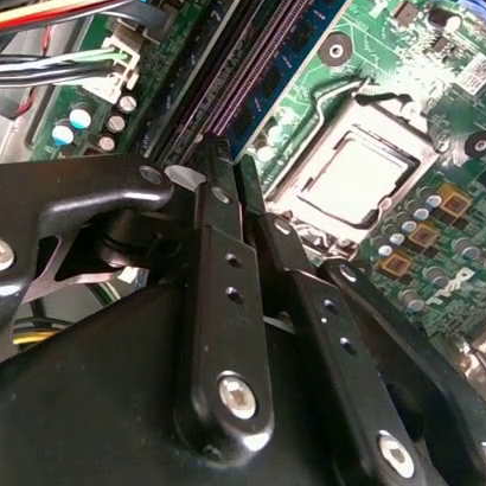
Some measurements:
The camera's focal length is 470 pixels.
**Edge to edge, how wide is the processor socket at [358, 168]?**
2.2 inches

